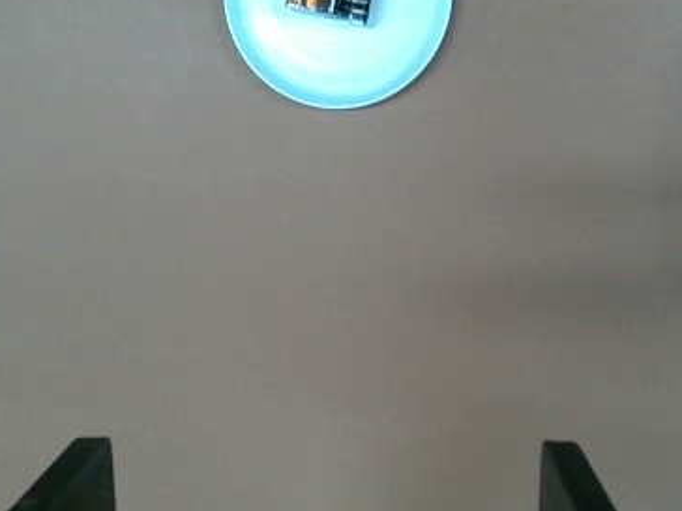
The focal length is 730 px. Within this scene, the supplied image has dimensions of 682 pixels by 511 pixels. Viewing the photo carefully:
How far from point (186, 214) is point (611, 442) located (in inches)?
17.00

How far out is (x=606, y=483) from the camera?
66.5cm

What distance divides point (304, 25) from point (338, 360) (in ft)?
0.96

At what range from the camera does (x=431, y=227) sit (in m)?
0.63

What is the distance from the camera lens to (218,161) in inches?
24.77

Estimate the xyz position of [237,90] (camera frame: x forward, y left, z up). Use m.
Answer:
(0.614, 0.088, 0.141)

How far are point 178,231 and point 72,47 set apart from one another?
18.1 cm

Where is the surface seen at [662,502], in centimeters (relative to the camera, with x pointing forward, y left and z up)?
(66.5, -29.4, -22.6)

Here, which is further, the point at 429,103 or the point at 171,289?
the point at 171,289

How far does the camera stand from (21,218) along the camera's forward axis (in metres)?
0.66

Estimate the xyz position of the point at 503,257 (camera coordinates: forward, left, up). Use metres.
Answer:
(0.627, -0.141, -0.001)

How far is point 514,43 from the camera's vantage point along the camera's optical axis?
0.59 meters

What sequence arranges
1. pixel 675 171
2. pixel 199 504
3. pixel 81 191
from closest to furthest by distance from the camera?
pixel 675 171 → pixel 81 191 → pixel 199 504

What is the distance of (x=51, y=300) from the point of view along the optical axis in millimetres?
670

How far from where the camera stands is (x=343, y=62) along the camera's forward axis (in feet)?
1.96

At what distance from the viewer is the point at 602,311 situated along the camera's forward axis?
630 mm

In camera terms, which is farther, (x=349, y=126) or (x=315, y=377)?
(x=315, y=377)

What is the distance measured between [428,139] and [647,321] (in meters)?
0.25

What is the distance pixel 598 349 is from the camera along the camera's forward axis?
0.64m

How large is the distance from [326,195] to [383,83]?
108 mm

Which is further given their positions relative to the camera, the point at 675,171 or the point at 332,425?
the point at 332,425

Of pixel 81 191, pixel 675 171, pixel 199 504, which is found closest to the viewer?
pixel 675 171

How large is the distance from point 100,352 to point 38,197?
0.493ft
